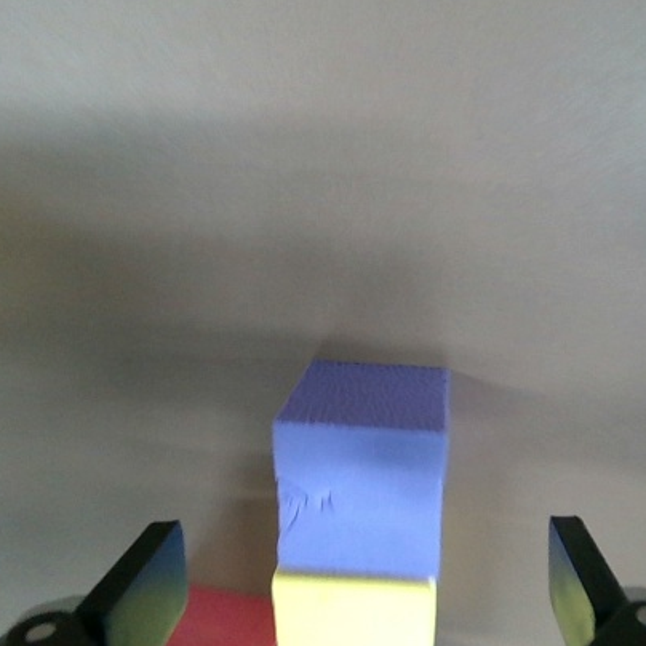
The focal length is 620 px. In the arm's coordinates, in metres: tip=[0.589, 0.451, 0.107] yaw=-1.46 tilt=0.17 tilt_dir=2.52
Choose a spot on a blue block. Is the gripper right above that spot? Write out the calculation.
Blue block: at (360, 430)
Going straight down, the gripper lands at: (389, 452)
Offset right in the image ≈ -0.009 m
Offset up in the image ≈ 0.007 m
Image right, in the arm's axes = (cos(yaw), sin(yaw)) = (cos(-1.46), sin(-1.46)) = (0.111, -0.994)
Image up, in the arm's axes = (-sin(yaw), cos(yaw)) = (0.994, 0.111)
Move = offset right · image right + offset up · image up = -0.009 · (0.111, -0.994) + 0.007 · (0.994, 0.111) = (0.006, 0.010) m
Target = tip + move = (0.589, 0.451) + (0.006, 0.010) = (0.595, 0.461) m
Length of the move = √(0.006² + 0.010²) = 0.012 m
Lined up (within 0.02 m)? 0.012 < 0.02, so yes
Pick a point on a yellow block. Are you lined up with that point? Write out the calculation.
Yellow block: at (349, 630)
Going straight down, the gripper lands at: (389, 452)
Offset right in the image ≈ -0.018 m
Offset up in the image ≈ -0.077 m
Image right, in the arm's axes = (cos(yaw), sin(yaw)) = (cos(-1.46), sin(-1.46)) = (0.111, -0.994)
Image up, in the arm's axes = (-sin(yaw), cos(yaw)) = (0.994, 0.111)
Move = offset right · image right + offset up · image up = -0.018 · (0.111, -0.994) + (-0.077) · (0.994, 0.111) = (-0.079, 0.009) m
Target = tip + move = (0.589, 0.451) + (-0.079, 0.009) = (0.510, 0.460) m
Length of the move = √((-0.079)² + 0.009²) = 0.080 m
Lined up (within 0.02 m)? 0.080 ≥ 0.02, so no
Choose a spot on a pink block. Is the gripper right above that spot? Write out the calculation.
Pink block: at (221, 645)
Going straight down, the gripper lands at: (389, 452)
Offset right in the image ≈ -0.084 m
Offset up in the image ≈ -0.118 m
Image right, in the arm's axes = (cos(yaw), sin(yaw)) = (cos(-1.46), sin(-1.46)) = (0.111, -0.994)
Image up, in the arm's axes = (-sin(yaw), cos(yaw)) = (0.994, 0.111)
Move = offset right · image right + offset up · image up = -0.084 · (0.111, -0.994) + (-0.118) · (0.994, 0.111) = (-0.127, 0.070) m
Target = tip + move = (0.589, 0.451) + (-0.127, 0.070) = (0.462, 0.521) m
Length of the move = √((-0.127)² + 0.070²) = 0.145 m
Lined up (within 0.02 m)? 0.145 ≥ 0.02, so no
